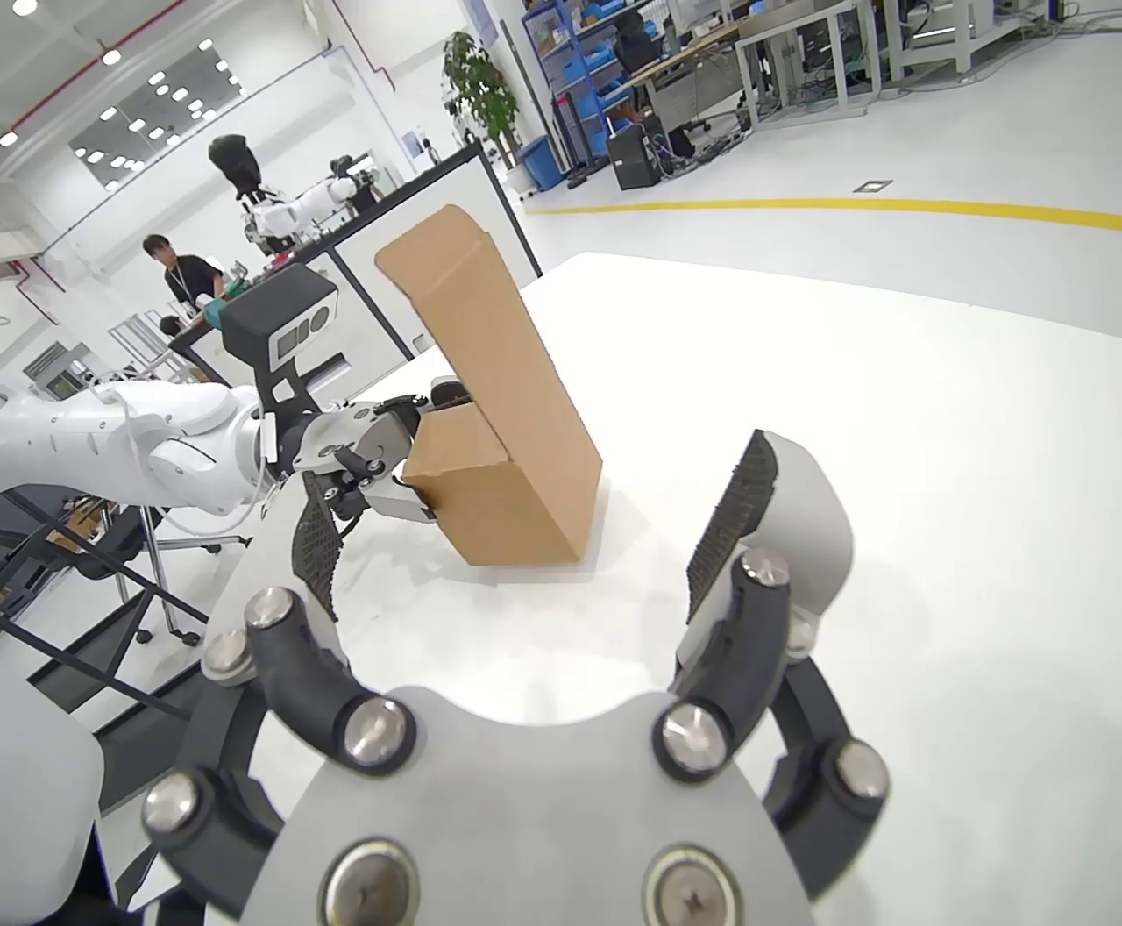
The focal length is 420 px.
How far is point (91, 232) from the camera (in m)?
4.143
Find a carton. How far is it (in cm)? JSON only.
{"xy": [507, 440], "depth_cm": 19.5}
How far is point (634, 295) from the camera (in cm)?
50.9
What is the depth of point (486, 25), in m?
4.394
